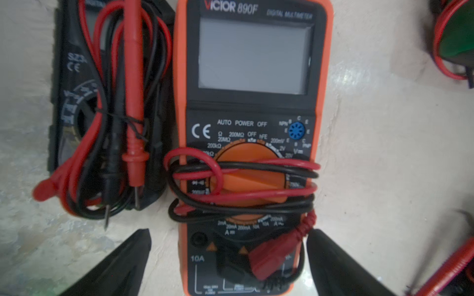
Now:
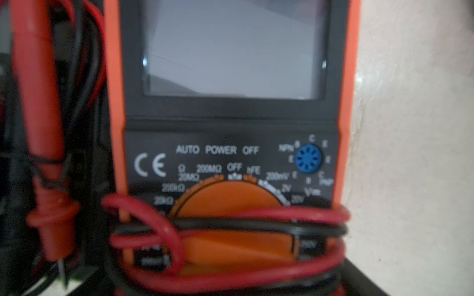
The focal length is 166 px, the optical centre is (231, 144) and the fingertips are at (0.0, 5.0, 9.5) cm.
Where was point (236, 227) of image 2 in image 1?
[252, 168]
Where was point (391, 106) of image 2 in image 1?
[359, 100]
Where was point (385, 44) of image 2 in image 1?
[357, 54]
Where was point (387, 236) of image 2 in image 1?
[351, 196]
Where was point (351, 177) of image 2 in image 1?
[328, 151]
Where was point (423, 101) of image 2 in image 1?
[382, 98]
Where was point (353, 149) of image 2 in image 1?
[330, 131]
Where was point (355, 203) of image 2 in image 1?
[330, 170]
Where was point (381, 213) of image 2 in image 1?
[348, 178]
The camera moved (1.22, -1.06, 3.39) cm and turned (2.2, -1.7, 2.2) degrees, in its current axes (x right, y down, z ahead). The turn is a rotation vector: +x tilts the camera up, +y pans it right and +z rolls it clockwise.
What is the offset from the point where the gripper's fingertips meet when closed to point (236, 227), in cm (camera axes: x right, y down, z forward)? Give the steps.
Match in image 1: (252, 168)
Lens distortion: small
Without the rotation = (252, 168) rotated by (-2.2, 1.7, -2.2) degrees = (258, 174)
Shift in y = 174 - 227 = -53 px
Pixels from centre = 174 - 144 = 30 px
Depth = (focal length · move down - pixels from centre · move ahead) / shift = (166 · (-1.06) - 30 · 3.39) / (-53) = (-175.96 - 101.7) / (-53) = -277.66 / (-53) = 5.2 cm
Right of the camera = (x - centre x) · depth / focal length = (236 - 231) · 5.2 / 166 = 0.2 cm
Down from the camera = (y - centre y) · depth / focal length = (227 - 144) · 5.2 / 166 = 2.6 cm
Offset = (right, down, depth) - fingertips = (0.2, 2.6, 5.2) - (0.0, 5.0, 9.5) = (0.2, -2.4, -4.3) cm
Between the fingers? no
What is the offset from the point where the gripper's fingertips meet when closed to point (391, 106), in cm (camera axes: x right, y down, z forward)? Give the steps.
Match in image 1: (359, 100)
Lens distortion: small
Without the rotation = (359, 100) rotated by (-2.2, 1.7, -2.2) degrees = (364, 101)
Shift in x = 364 - 391 = -27 px
Pixels from centre = 364 - 231 = 133 px
Depth = (focal length · move right - pixels from centre · move ahead) / shift = (166 · 1.22 - 133 · 3.39) / (-27) = (202.52 - 450.87) / (-27) = -248.35 / (-27) = 9.2 cm
Right of the camera = (x - centre x) · depth / focal length = (391 - 231) · 9.2 / 166 = 8.9 cm
Down from the camera = (y - centre y) · depth / focal length = (106 - 144) · 9.2 / 166 = -2.1 cm
Offset = (right, down, depth) - fingertips = (8.9, -2.1, 9.2) - (0.0, 5.0, 9.5) = (8.9, -7.1, -0.3) cm
Between the fingers? no
